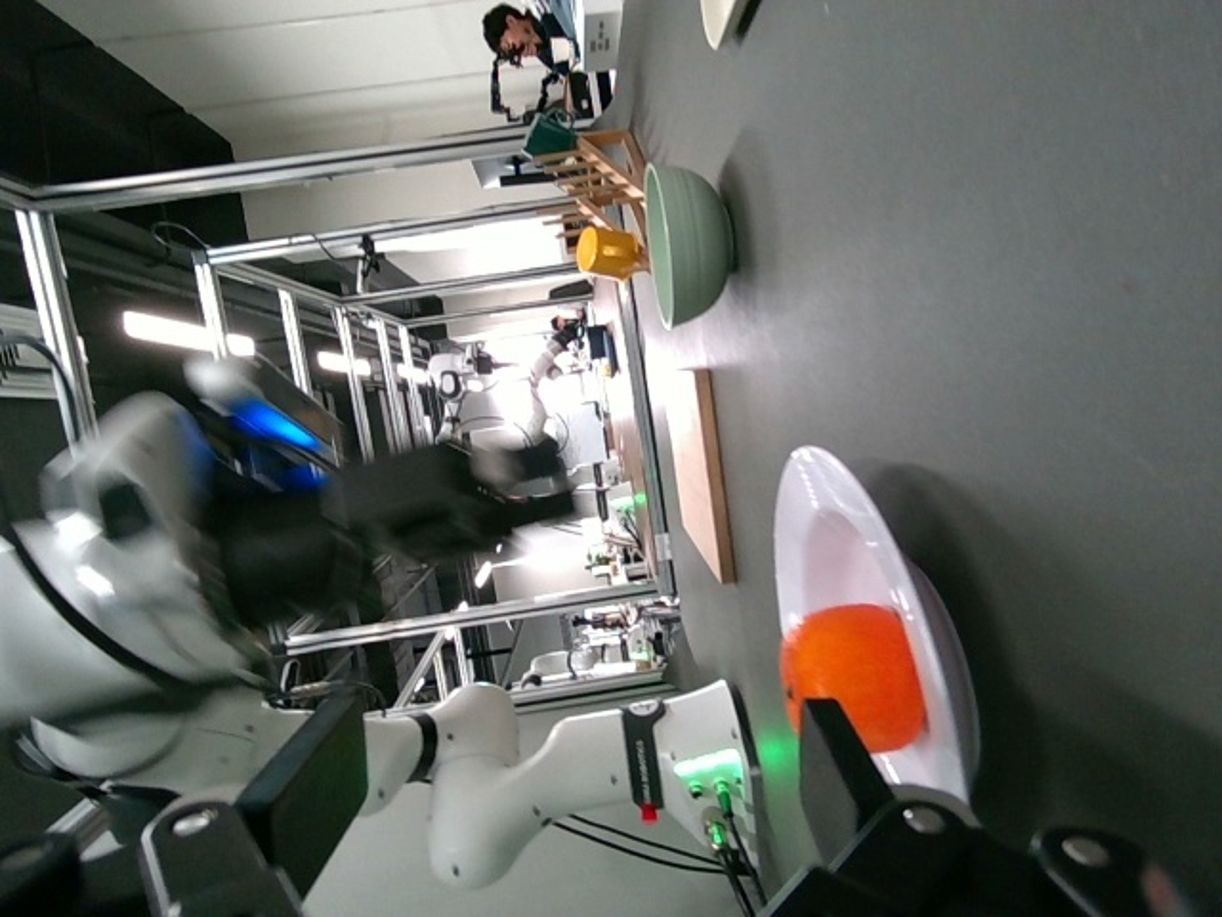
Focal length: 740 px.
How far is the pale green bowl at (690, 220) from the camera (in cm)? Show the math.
Real size ~ 11.4 cm
Opposite edges: (687, 169), (693, 318)
Apparent size = sqrt((693 - 687)**2 + (318 - 169)**2) = 149 px
Depth = focal length * real size / apparent size = 740 * 11.4 / 149 = 56.6 cm
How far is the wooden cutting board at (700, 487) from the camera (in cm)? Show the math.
Real size ~ 23.7 cm
Opposite edges: (686, 370), (710, 569)
Apparent size = sqrt((710 - 686)**2 + (569 - 370)**2) = 200 px
Depth = focal length * real size / apparent size = 740 * 23.7 / 200 = 87.7 cm
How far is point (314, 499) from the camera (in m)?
0.359
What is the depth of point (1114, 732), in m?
0.206
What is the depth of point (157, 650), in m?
0.341
